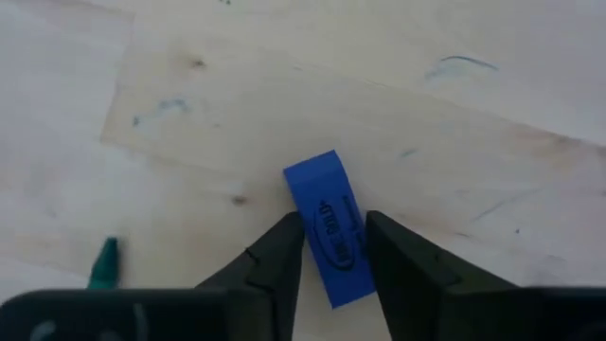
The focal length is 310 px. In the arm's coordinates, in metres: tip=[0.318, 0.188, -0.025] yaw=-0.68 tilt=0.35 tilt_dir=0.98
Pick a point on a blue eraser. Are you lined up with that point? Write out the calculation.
Blue eraser: pixel (326, 220)
Spot straight below the gripper: (333, 226)
Offset right in the picture ≈ -0.004 m
Offset up in the picture ≈ 0.006 m
Picture right, in the arm's axes = (cos(yaw), sin(yaw)) = (cos(-0.68), sin(-0.68)) = (0.778, -0.629)
Picture up, in the arm's axes = (-sin(yaw), cos(yaw)) = (0.629, 0.778)
Move = offset right × picture right + offset up × picture up = -0.004 × (0.778, -0.629) + 0.006 × (0.629, 0.778) = (0.001, 0.007) m
New position = tip + move = (0.318, 0.188) + (0.001, 0.007) = (0.319, 0.195) m
Length of the move = √(0.001² + 0.007²) = 0.007 m
Lined up (within 0.02 m)? 0.007 < 0.02, so yes
